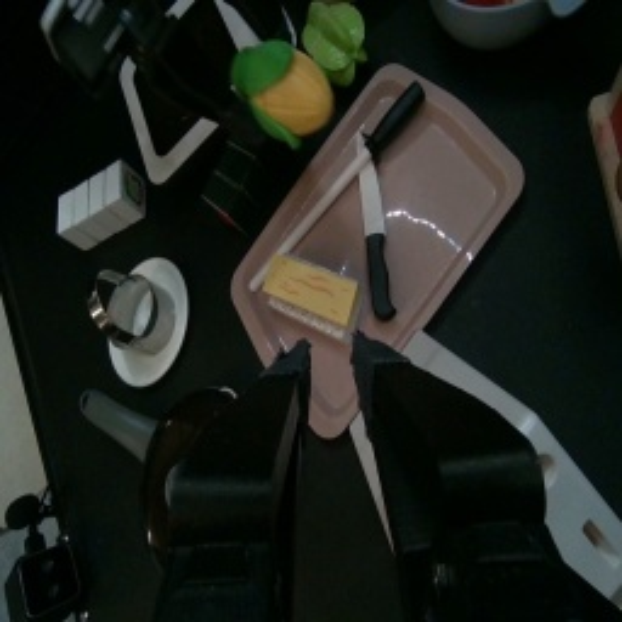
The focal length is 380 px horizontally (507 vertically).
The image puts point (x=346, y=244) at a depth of thirty-four centimetres.
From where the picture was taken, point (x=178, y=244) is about forty-two centimetres away.
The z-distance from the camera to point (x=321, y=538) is thirty centimetres.
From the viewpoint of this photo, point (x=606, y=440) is twenty-five centimetres away.
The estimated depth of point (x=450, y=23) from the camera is thirty-one centimetres.
